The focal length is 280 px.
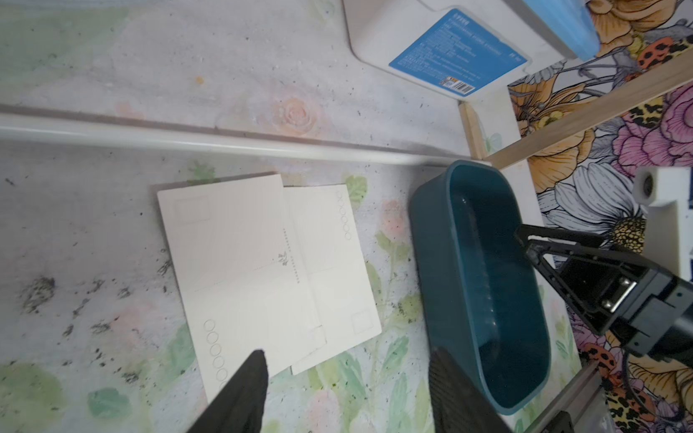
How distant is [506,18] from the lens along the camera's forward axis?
0.988 ft

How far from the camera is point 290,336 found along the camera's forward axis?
9.08 inches

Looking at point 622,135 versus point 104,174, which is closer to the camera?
point 104,174

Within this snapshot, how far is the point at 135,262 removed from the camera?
0.18 metres

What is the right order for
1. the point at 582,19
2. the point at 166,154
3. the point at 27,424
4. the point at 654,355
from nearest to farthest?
the point at 27,424, the point at 166,154, the point at 654,355, the point at 582,19

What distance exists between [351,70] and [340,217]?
181mm

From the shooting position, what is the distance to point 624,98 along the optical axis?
0.32m

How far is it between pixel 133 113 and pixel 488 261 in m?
0.43

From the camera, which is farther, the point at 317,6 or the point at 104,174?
the point at 317,6

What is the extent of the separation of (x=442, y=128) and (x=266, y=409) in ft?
1.33

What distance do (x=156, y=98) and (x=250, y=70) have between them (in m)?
0.09

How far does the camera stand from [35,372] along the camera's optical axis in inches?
5.97

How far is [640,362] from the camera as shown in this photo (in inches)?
21.40

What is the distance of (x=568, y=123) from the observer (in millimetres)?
366

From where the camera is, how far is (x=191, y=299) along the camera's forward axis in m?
0.20

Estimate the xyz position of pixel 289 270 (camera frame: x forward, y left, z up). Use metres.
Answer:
(0.241, 0.049, -0.043)

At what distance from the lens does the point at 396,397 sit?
0.916ft

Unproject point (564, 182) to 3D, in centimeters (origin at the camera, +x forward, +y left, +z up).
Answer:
(63.9, -50.5, 7.5)

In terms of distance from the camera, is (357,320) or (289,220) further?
(357,320)

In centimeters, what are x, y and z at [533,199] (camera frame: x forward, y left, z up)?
(59.3, -39.8, 3.5)

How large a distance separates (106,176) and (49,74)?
0.223ft

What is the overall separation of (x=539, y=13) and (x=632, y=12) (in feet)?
1.66

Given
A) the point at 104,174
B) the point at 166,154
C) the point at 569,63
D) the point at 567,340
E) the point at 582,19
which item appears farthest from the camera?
the point at 569,63
